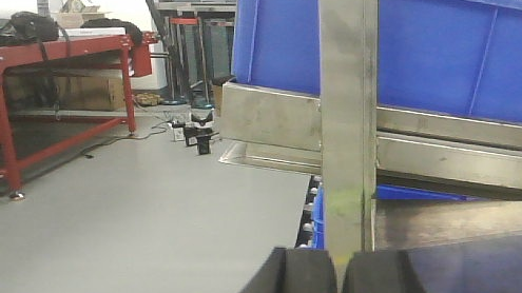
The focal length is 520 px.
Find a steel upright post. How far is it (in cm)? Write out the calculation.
Position in the image: (348, 92)
Opposite edges: (321, 109), (375, 109)
Size in pixels = 375 - 321 = 54 px
Actual size ≈ 6.3 cm
Distance = focal length · actual size / size in pixels = 520 · 6.3 / 54 = 60.7 cm
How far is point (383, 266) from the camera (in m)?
0.103
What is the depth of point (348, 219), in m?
0.625
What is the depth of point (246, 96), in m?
0.646
